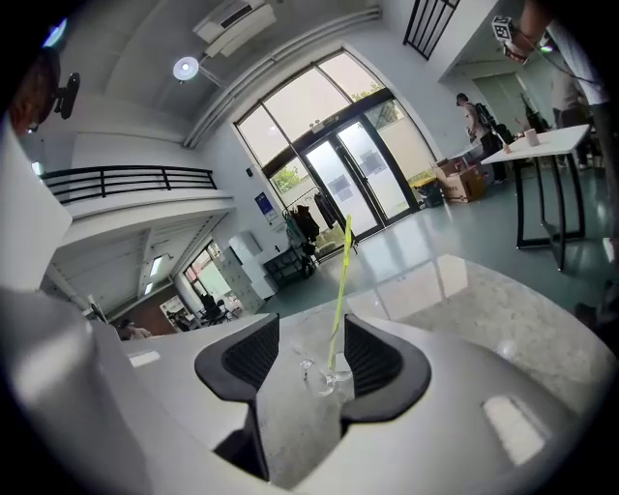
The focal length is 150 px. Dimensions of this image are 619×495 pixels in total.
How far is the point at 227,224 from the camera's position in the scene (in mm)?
3493

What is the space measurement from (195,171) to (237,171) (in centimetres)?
106.3

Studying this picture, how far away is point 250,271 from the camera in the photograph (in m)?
3.259

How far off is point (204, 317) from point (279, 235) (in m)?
4.415

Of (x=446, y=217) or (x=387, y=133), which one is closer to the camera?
(x=446, y=217)

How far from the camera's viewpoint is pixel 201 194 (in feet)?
8.047

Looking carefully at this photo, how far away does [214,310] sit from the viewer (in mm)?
4177

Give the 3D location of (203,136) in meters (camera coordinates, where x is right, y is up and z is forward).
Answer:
(-2.919, 2.844, 2.839)

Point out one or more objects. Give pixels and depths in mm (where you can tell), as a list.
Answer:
- cup [318,369]: 247 mm
- star stick [340,290]

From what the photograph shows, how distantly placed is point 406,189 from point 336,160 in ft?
5.209

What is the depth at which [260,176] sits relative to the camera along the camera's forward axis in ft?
9.667

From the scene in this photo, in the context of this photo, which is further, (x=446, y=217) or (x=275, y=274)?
(x=275, y=274)

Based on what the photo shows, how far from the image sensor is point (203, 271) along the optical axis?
4.645 m

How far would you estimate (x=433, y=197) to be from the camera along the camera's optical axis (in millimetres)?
2270

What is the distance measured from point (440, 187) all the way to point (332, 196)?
2.216 meters

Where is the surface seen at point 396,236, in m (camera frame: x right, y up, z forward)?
(1.411, 0.115, 2.290)

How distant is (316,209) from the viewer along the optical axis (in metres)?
3.135

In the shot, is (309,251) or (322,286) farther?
(309,251)
